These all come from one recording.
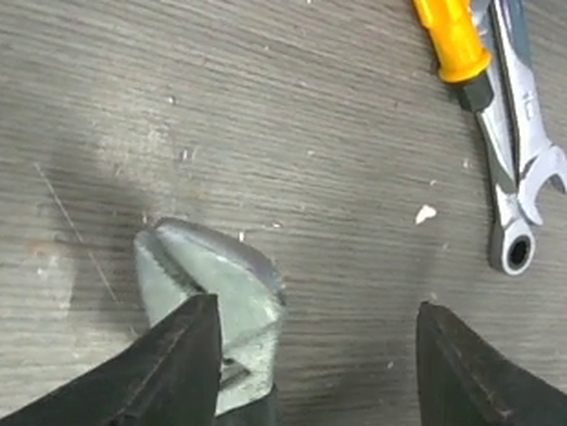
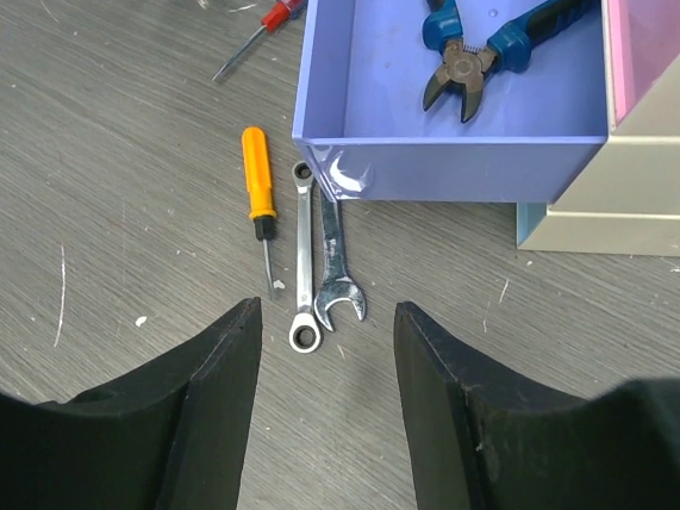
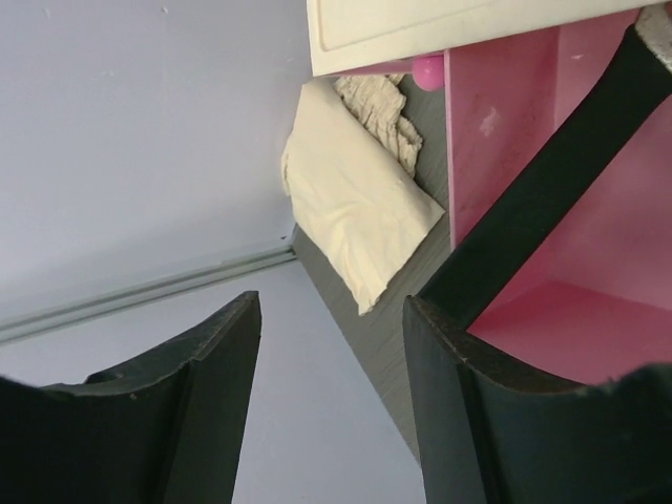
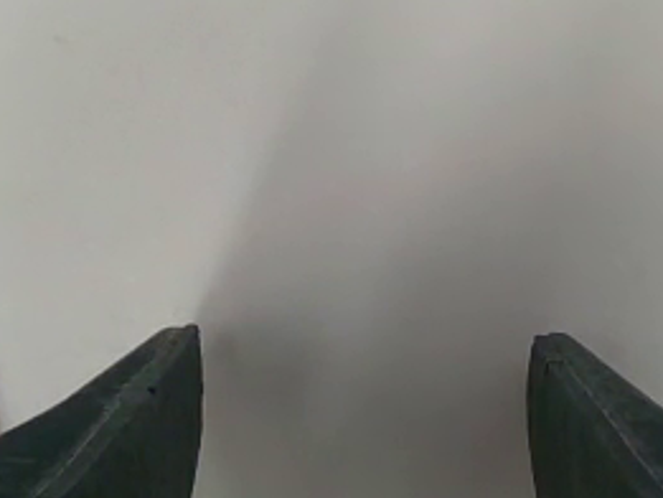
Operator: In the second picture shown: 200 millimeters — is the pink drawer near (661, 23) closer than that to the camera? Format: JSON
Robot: {"value": true}
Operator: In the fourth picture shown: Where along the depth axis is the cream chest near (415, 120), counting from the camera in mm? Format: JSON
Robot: {"value_mm": 158}
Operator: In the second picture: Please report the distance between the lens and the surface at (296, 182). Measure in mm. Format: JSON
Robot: {"value_mm": 341}
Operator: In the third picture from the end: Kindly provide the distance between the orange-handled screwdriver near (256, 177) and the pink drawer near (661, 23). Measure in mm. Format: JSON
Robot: {"value_mm": 256}
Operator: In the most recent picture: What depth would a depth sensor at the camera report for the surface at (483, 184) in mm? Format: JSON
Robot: {"value_mm": 155}
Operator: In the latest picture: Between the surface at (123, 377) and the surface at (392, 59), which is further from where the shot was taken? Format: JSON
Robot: {"value": "surface at (392, 59)"}
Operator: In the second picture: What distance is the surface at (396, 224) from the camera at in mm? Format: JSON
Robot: {"value_mm": 328}
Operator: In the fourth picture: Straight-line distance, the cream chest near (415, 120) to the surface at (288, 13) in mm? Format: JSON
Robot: {"value_mm": 28}
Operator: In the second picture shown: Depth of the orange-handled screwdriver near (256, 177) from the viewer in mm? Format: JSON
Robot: {"value_mm": 336}
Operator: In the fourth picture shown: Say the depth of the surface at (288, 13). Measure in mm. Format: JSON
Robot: {"value_mm": 164}
